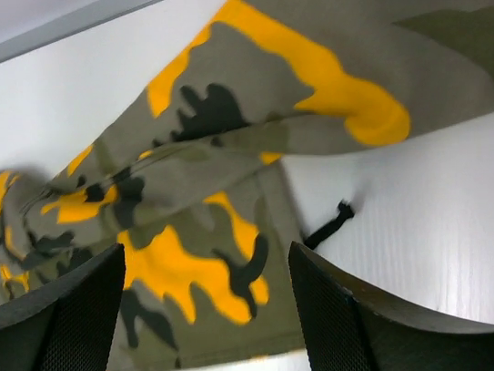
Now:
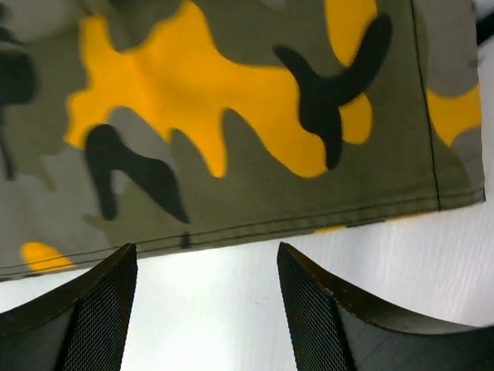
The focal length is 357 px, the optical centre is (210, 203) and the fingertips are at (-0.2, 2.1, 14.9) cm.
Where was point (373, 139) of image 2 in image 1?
[270, 301]
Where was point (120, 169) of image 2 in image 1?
[138, 316]
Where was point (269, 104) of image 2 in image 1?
[214, 280]
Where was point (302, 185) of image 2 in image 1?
[239, 329]
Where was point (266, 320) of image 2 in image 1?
out of view
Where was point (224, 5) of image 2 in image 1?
[186, 227]
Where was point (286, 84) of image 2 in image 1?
[221, 268]
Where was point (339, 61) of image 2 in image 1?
[245, 258]
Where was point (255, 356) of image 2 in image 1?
out of view
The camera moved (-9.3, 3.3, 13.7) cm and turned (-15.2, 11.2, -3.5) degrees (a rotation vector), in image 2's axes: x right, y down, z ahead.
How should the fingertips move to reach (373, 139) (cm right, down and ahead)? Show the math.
Match in image 1: (270, 301)
Lens distortion: small
Without the rotation = (270, 301) rotated by (15.2, -11.2, 3.5) degrees = (195, 204)
Shift in x = 195 - 373 = -178 px
Pixels from centre = 195 - 210 = -15 px
Depth = (focal length * move right - pixels from centre * move ahead) / shift = (357 * (-9.3) - (-15) * 13.7) / (-178) = (-3320.1 - (-205.5)) / (-178) = -3114.6 / (-178) = 17.5 cm
Right of the camera = (x - centre x) * depth / focal length = (373 - 210) * 17.5 / 357 = 8.0 cm
Down from the camera = (y - centre y) * depth / focal length = (139 - 203) * 17.5 / 357 = -3.1 cm
From the fingertips = (right, down, depth) - fingertips = (8.0, -3.1, 17.5) - (-0.2, 2.1, 14.9) = (8.2, -5.2, 2.6) cm
If I closed now, would that point be between the fingertips? no
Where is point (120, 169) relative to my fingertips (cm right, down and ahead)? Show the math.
Match in image 1: (138, 316)
Lens distortion: small
Without the rotation = (138, 316) rotated by (15.2, -11.2, 3.5) degrees = (62, 214)
Shift in x = 62 - 120 = -58 px
Pixels from centre = 62 - 210 = -148 px
Depth = (focal length * move right - pixels from centre * move ahead) / shift = (357 * (-9.3) - (-148) * 13.7) / (-58) = (-3320.1 - (-2027.6)) / (-58) = -1292.5 / (-58) = 22.3 cm
Right of the camera = (x - centre x) * depth / focal length = (120 - 210) * 22.3 / 357 = -5.6 cm
Down from the camera = (y - centre y) * depth / focal length = (169 - 203) * 22.3 / 357 = -2.1 cm
From the fingertips = (right, down, depth) - fingertips = (-5.6, -2.1, 22.3) - (-0.2, 2.1, 14.9) = (-5.4, -4.2, 7.4) cm
If I closed now, would that point be between the fingertips? no
